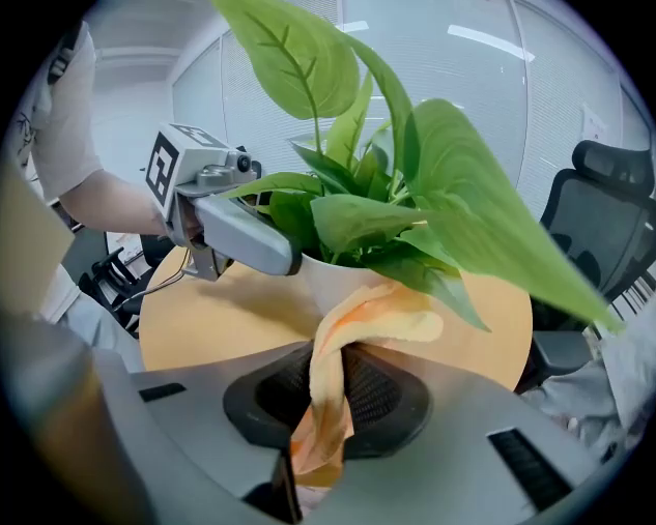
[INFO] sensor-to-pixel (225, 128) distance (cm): 103
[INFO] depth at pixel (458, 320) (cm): 17
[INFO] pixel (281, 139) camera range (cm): 96
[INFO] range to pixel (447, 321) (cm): 17
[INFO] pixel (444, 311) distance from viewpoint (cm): 19
